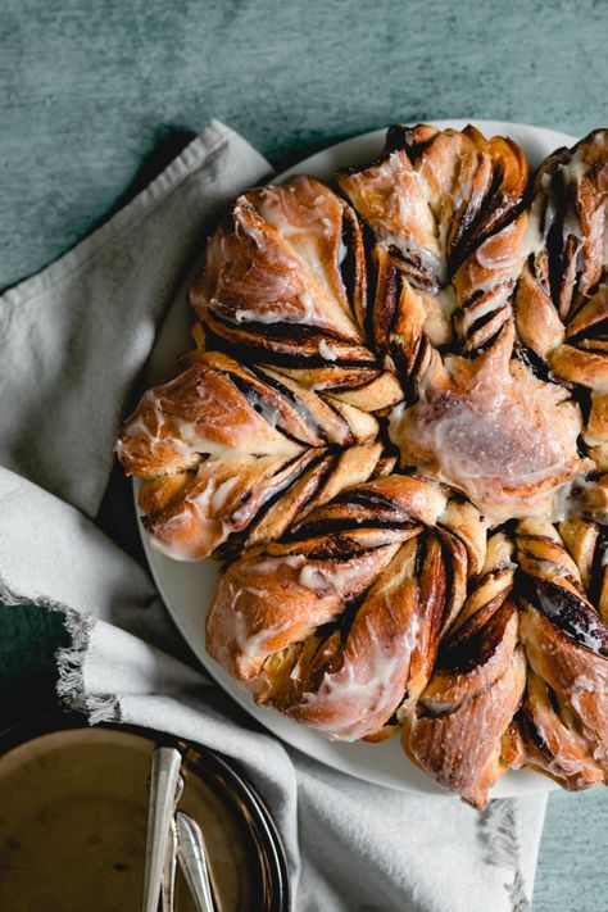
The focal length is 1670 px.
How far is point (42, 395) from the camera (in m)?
0.828
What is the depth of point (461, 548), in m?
0.740
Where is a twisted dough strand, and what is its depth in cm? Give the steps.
Pixel: (471, 686)
Endpoints: (450, 786), (504, 535)
Size in the image = √((504 - 450)² + (786 - 535)²) = 257 px
True size ≈ 11.4 cm
Depth = focal length · true size / size in the image = 1670 · 11.4 / 257 = 74.1 cm
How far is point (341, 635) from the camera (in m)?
0.737
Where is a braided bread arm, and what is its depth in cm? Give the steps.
Pixel: (240, 454)
Endpoints: (127, 470), (376, 434)
Size in the image = √((376 - 127)² + (470 - 434)²) = 252 px
True size ≈ 11.2 cm
Depth = focal length · true size / size in the image = 1670 · 11.2 / 252 = 74.2 cm
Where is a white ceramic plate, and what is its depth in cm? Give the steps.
Pixel: (203, 577)
Endpoints: (295, 747), (357, 136)
Size in the image = √((357 - 295)² + (747 - 136)²) = 614 px
True size ≈ 29.1 cm
Depth = focal length · true size / size in the image = 1670 · 29.1 / 614 = 79.1 cm
